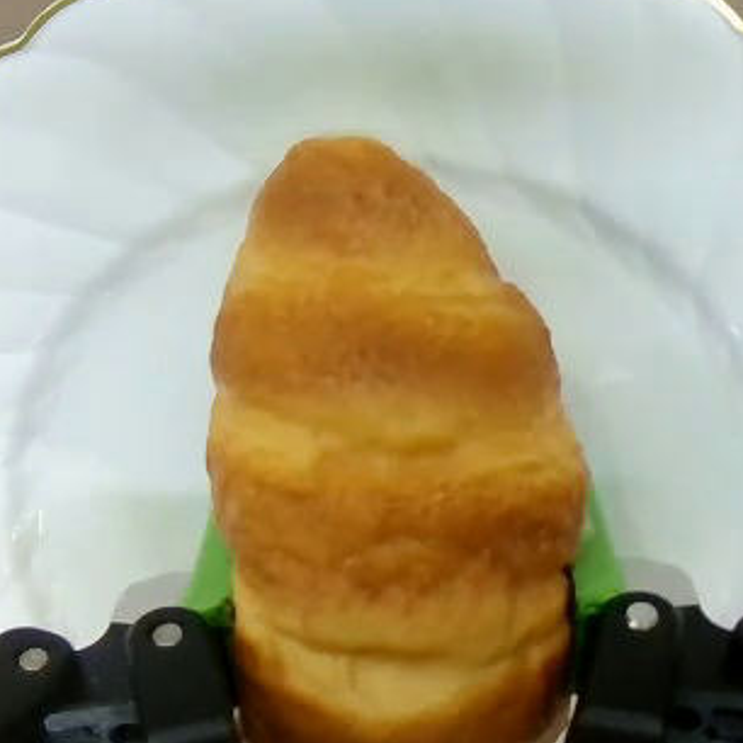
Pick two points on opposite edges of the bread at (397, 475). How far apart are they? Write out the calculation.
Physical size ≈ 5.1 cm
Endpoints: (212, 475), (586, 475)
Size in pixels = 586 - 212 = 374 px
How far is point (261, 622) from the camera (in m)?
0.11
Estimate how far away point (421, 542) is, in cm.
10.6
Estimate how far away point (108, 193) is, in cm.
13.9
